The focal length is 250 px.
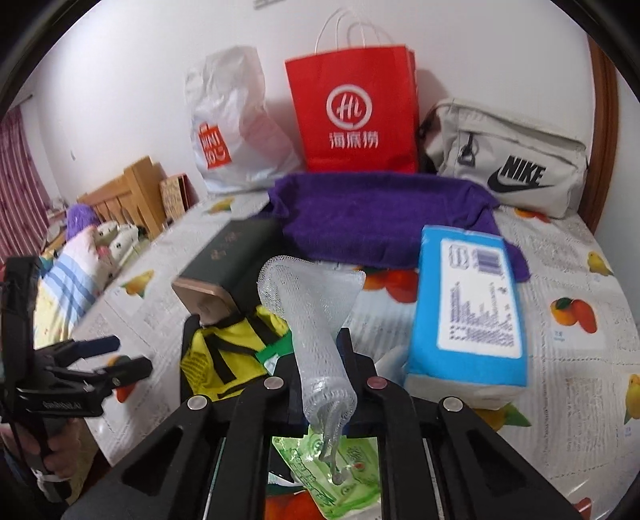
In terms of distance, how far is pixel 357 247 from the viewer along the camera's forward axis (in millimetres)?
271

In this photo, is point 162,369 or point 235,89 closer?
point 162,369

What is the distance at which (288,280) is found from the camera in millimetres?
135

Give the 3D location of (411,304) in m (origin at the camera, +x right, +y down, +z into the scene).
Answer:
(0.087, 0.033, 0.238)

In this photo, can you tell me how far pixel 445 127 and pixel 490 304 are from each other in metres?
0.355

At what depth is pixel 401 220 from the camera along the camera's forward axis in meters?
0.341

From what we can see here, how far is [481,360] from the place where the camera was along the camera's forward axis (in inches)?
4.92

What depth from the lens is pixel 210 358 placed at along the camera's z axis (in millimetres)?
160

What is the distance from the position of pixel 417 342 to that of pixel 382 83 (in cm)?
40.5

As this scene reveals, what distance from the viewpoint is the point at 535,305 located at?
7.91 inches

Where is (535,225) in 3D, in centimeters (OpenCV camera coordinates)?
(36.2, -8.0, 30.4)

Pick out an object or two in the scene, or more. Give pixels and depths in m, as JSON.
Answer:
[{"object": "blue tissue pack", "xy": [468, 316], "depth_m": 0.149}, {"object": "purple towel", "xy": [379, 216], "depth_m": 0.357}, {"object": "red bag", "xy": [352, 108], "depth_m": 0.369}, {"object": "grey bag", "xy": [507, 159], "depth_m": 0.301}, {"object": "yellow pouch", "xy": [224, 356], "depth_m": 0.175}, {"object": "dark box", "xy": [227, 267], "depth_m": 0.222}]

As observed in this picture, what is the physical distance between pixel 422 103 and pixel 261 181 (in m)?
0.391

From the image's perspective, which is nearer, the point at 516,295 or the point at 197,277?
the point at 516,295

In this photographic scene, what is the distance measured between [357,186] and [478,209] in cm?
21.8

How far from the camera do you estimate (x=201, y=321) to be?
9.99 inches

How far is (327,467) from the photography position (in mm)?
101

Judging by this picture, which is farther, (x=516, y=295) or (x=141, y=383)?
(x=141, y=383)
